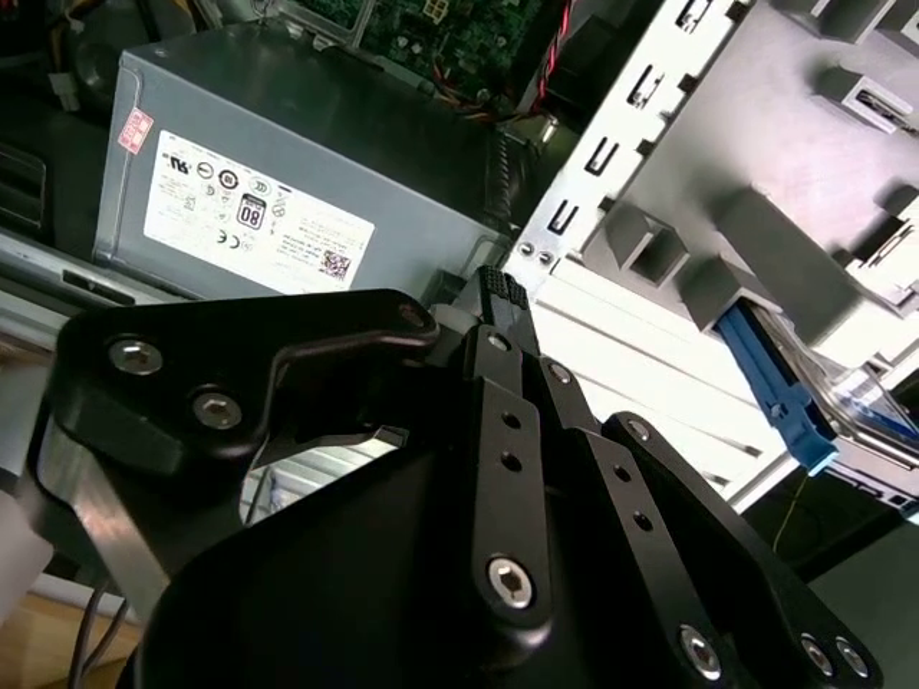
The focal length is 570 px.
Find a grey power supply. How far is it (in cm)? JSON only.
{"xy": [276, 165], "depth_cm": 19.3}
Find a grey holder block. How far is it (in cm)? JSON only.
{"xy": [649, 250], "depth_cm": 35.0}
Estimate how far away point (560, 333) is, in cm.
41.2
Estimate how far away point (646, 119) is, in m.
0.16
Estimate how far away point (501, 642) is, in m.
0.06
